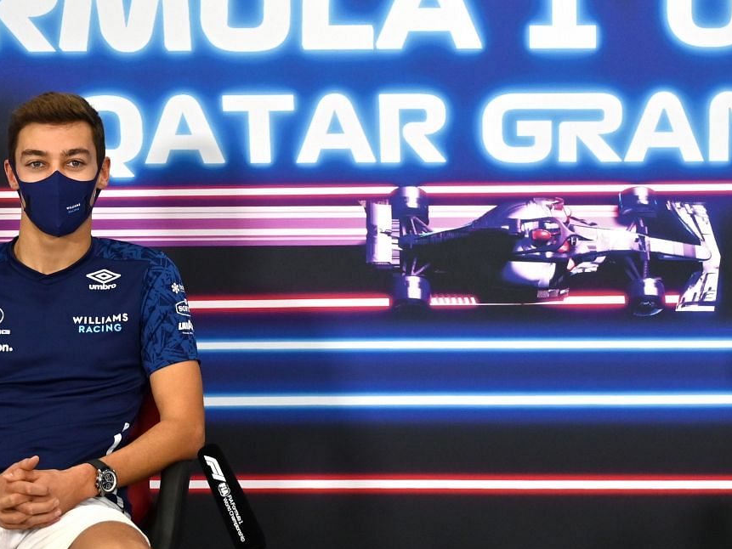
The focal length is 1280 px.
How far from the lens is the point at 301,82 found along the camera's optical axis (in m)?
2.99

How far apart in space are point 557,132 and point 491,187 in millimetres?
200

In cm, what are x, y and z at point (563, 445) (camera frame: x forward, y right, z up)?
(302, 47, -40)

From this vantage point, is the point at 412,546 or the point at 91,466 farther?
the point at 412,546

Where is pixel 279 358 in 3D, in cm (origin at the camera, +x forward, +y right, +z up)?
(308, -20, -19)

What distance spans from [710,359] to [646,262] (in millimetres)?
275

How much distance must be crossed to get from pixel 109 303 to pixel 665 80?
1.32 m

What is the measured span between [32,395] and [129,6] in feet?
3.18

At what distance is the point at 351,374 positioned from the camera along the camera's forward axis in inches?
121

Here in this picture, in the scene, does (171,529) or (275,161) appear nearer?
(171,529)

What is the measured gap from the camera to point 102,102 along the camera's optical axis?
3.04m

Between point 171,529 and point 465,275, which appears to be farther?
point 465,275

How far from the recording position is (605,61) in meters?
2.90

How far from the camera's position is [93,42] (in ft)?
9.95

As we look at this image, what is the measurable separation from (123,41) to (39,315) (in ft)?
2.53

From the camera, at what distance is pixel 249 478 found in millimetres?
3129

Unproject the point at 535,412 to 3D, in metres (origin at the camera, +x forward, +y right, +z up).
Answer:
(3.02, 0.40, -0.32)

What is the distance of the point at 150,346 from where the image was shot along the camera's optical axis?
8.40 ft

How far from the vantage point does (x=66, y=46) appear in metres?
3.04

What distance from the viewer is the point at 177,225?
3060 millimetres

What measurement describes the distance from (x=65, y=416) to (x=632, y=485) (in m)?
1.31
